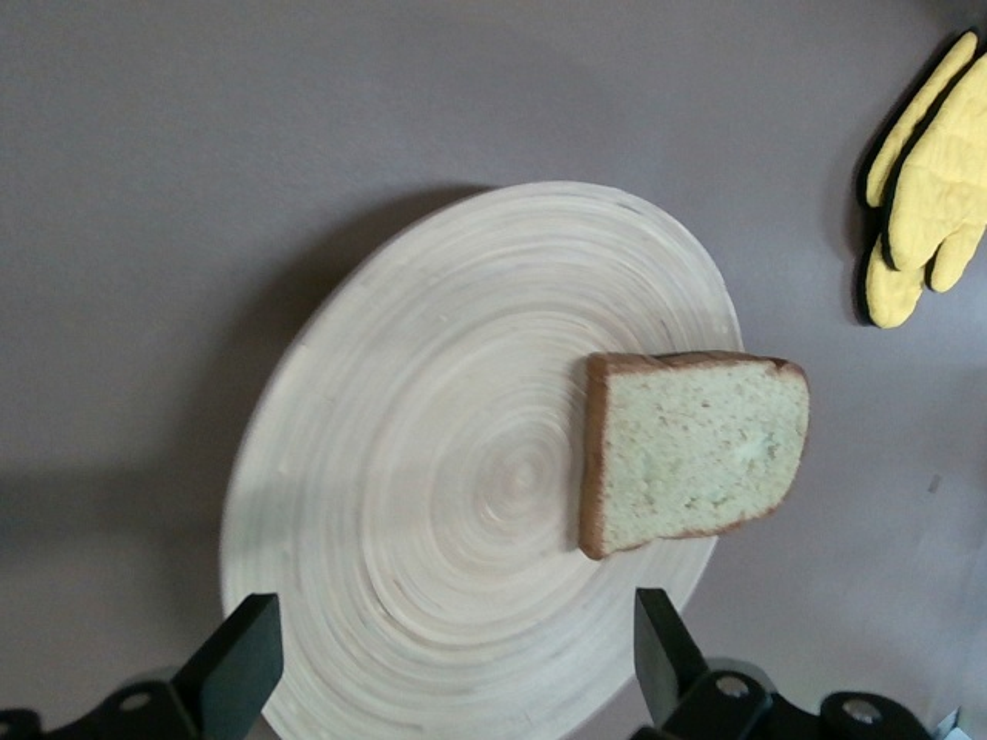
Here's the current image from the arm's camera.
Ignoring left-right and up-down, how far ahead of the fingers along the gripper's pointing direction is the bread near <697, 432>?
0.177 meters
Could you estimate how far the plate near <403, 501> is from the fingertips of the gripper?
0.117 meters
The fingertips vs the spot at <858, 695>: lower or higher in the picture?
higher
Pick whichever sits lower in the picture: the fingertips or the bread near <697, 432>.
the fingertips
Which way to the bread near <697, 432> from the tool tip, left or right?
right
